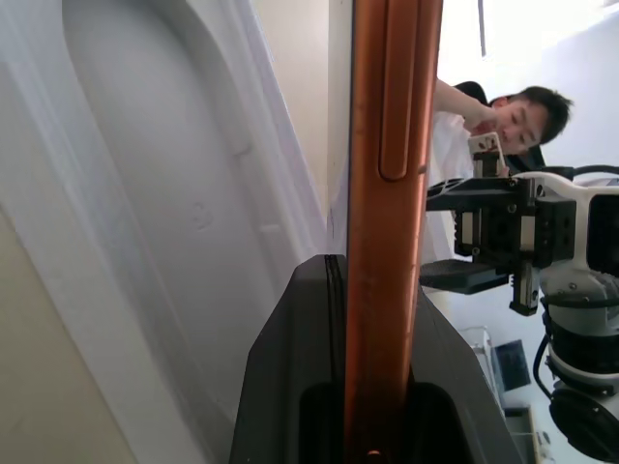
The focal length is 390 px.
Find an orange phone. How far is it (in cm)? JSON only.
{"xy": [397, 33], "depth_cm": 5.2}
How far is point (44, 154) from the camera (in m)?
0.086
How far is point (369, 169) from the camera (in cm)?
5.3
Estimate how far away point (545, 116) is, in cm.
95.5
